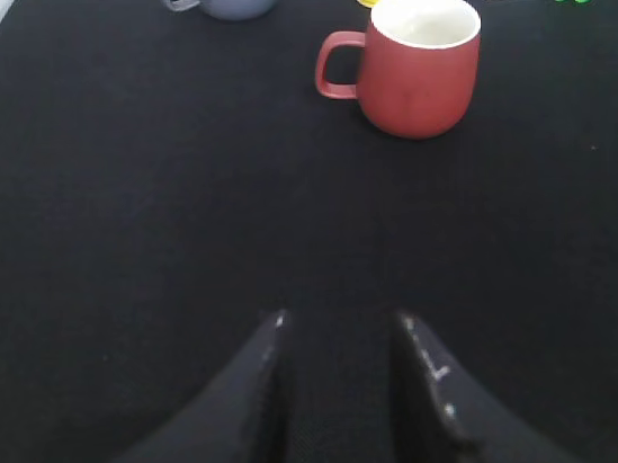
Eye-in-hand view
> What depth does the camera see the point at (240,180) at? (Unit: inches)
15.3 in
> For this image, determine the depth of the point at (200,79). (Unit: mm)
466 mm
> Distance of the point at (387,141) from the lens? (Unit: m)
0.414 m
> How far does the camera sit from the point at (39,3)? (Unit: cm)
54.5 cm
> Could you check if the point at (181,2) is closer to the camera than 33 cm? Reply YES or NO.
NO
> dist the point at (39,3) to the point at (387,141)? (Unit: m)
0.380 m
